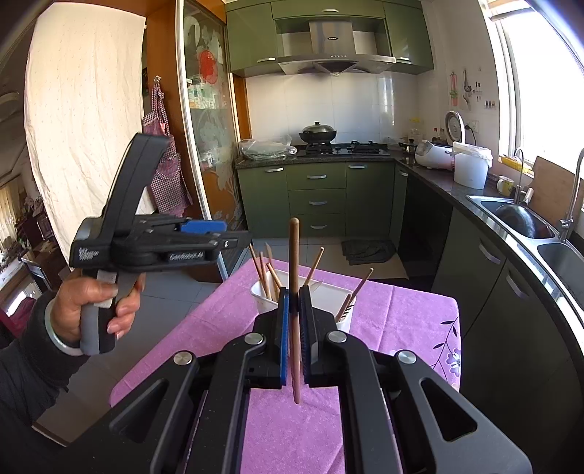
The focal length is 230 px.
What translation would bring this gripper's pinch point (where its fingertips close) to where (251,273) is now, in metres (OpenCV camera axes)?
(-0.109, 0.054, 0.486)

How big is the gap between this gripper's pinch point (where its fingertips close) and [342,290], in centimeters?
19.3

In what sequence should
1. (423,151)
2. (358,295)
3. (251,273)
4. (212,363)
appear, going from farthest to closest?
(423,151), (251,273), (358,295), (212,363)

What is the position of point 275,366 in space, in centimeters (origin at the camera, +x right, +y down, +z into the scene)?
(-0.5, 4.4, 7.0)

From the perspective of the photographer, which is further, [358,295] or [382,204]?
[382,204]

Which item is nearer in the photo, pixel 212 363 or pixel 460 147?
pixel 212 363

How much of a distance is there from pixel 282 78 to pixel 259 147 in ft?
2.714

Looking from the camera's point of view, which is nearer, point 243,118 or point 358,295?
point 358,295

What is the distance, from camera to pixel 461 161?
867mm

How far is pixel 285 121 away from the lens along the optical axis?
199.1 centimetres

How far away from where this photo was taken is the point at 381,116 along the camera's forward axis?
1.843 m

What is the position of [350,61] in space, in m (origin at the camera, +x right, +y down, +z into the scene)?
(0.487, -1.432, 1.327)

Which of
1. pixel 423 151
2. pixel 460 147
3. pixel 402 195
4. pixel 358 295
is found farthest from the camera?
pixel 402 195

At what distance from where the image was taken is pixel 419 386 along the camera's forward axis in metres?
0.050

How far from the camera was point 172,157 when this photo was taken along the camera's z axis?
114.5 cm

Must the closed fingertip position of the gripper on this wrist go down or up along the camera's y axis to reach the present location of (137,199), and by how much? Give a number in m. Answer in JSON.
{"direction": "up", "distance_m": 0.067}

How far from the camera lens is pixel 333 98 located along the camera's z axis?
182.2 centimetres

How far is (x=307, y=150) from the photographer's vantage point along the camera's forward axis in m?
1.821

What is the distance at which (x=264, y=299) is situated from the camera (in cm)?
30.2

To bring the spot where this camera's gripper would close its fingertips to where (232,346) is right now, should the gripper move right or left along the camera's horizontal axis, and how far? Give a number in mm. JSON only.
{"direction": "left", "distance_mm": 22}

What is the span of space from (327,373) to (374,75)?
2420mm

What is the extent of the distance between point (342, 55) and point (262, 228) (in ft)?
5.408

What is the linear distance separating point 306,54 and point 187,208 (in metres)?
1.457

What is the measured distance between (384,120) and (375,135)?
0.629ft

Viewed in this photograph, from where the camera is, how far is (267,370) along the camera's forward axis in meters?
0.068

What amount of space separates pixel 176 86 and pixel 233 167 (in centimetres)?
87.3

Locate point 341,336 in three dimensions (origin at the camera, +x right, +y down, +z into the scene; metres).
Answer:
(0.019, 0.037, 0.079)
